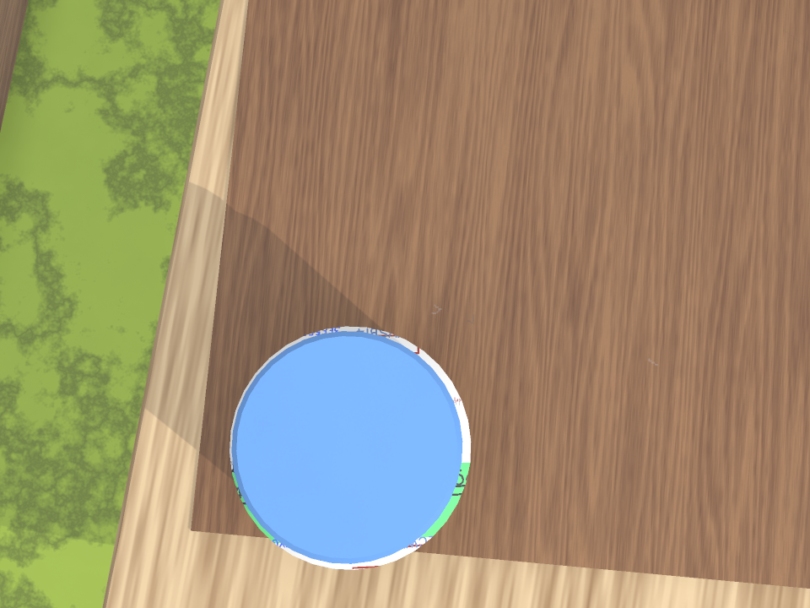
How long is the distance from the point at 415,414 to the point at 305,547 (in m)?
0.060

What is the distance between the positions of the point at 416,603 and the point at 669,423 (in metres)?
0.131

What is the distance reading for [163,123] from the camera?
119.9 centimetres

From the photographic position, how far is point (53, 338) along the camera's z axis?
1.176m

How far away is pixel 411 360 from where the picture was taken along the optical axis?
44.8 centimetres

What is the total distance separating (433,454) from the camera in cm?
44.4

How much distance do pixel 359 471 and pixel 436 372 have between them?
0.048m

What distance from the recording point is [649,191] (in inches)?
21.71

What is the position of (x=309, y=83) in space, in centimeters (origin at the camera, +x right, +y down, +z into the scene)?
(-4.2, -9.7, 56.0)

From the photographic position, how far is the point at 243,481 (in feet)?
1.456

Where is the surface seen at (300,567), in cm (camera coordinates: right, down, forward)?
(-4.4, 11.1, 53.6)

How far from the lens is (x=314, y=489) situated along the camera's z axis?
44.3 centimetres

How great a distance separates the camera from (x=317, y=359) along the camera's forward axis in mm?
449

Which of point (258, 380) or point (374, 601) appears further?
point (374, 601)

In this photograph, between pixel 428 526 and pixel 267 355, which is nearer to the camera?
pixel 428 526

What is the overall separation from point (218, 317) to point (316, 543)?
0.464 ft

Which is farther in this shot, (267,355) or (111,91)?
(111,91)
